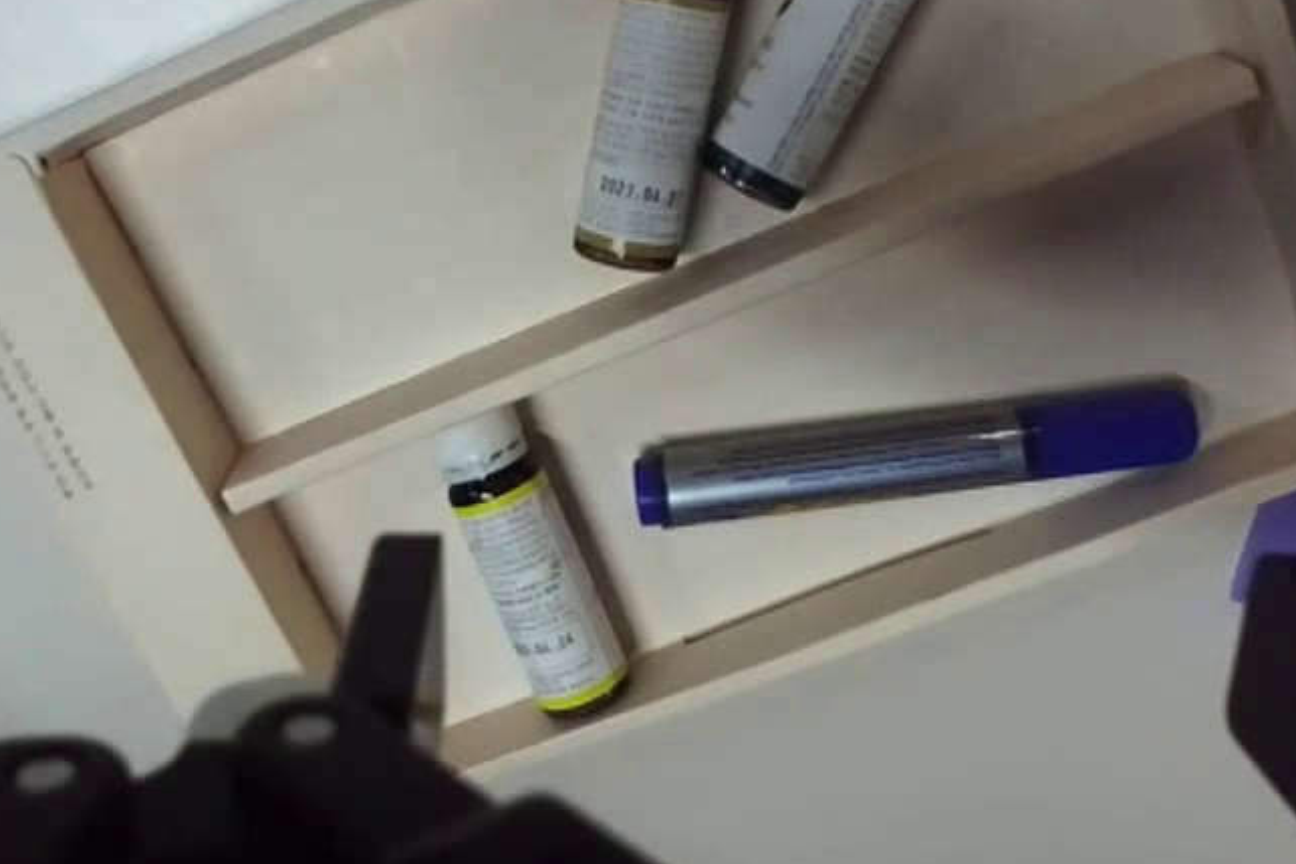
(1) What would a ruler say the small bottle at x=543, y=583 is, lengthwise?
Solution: about 7.4 cm
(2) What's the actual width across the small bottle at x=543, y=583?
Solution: about 2.4 cm
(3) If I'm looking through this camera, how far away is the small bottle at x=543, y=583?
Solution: about 34.4 cm
